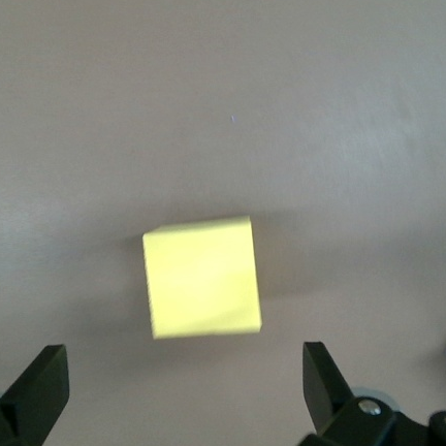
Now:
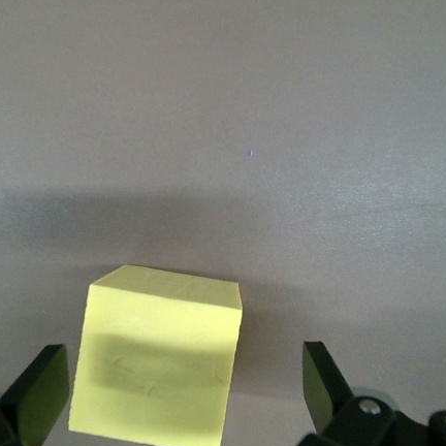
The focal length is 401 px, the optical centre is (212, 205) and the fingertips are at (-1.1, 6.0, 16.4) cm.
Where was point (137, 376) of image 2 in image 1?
[192, 291]
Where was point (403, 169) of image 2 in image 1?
[350, 99]
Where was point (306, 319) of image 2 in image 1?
[309, 232]
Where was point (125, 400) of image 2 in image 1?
[188, 308]
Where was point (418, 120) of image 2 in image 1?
[352, 58]
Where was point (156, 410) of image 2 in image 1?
[210, 310]
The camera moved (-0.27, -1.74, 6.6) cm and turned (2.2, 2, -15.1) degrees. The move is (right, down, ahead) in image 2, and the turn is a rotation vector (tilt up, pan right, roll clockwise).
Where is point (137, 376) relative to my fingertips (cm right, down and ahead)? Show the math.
In image 1: (192, 291)
Lens distortion: small
With the camera's turn undone = (192, 291) rotated by (-2.2, -2, 15.1) degrees = (154, 297)
Shift in y = 297 - 376 = -79 px
Pixels from centre = 297 - 205 = 92 px
Depth = (focal length * move down - pixels from centre * move ahead) / shift = (401 * (-1.74) - 92 * 6.6) / (-79) = (-697.74 - 607.2) / (-79) = -1304.94 / (-79) = 16.5 cm
Right of the camera = (x - centre x) * depth / focal length = (137 - 212) * 16.5 / 401 = -3.1 cm
Down from the camera = (y - centre y) * depth / focal length = (376 - 205) * 16.5 / 401 = 7.0 cm
From the fingertips = (right, down, depth) - fingertips = (-3.1, 7.0, 16.5) - (-1.1, 6.0, 16.4) = (-2.0, 1.0, 0.1) cm
Between the fingers? maybe
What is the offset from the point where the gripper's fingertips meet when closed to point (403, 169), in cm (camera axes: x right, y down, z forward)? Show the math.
In image 1: (350, 99)
Lens distortion: small
With the camera's turn undone = (350, 99) rotated by (-2.2, -2, 15.1) degrees = (354, 153)
Shift in x = 354 - 403 = -49 px
Pixels from centre = 354 - 212 = 142 px
Depth = (focal length * move right - pixels from centre * move ahead) / shift = (401 * (-0.27) - 142 * 6.6) / (-49) = (-108.27 - 937.2) / (-49) = -1045.47 / (-49) = 21.3 cm
Right of the camera = (x - centre x) * depth / focal length = (403 - 212) * 21.3 / 401 = 10.1 cm
Down from the camera = (y - centre y) * depth / focal length = (169 - 205) * 21.3 / 401 = -1.9 cm
From the fingertips = (right, down, depth) - fingertips = (10.1, -1.9, 21.3) - (-1.1, 6.0, 16.4) = (11.2, -7.9, 4.9) cm
Between the fingers? no
